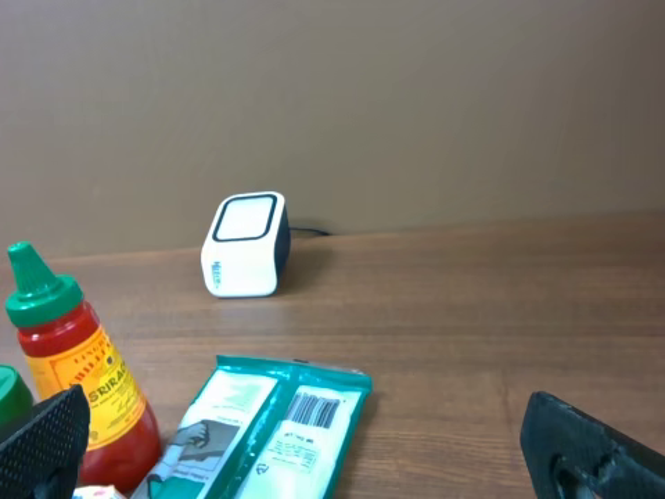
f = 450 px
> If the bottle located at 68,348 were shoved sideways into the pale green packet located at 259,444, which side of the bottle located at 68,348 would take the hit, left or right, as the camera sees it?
right
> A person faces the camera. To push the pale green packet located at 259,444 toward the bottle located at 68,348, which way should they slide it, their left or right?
right
